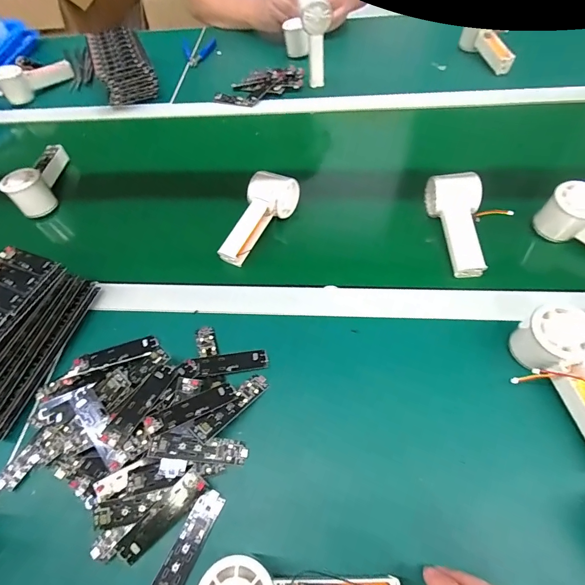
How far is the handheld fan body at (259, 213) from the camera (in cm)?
51.3
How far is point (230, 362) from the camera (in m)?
0.401
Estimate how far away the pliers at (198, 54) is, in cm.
84.9
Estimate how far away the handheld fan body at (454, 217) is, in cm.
47.4
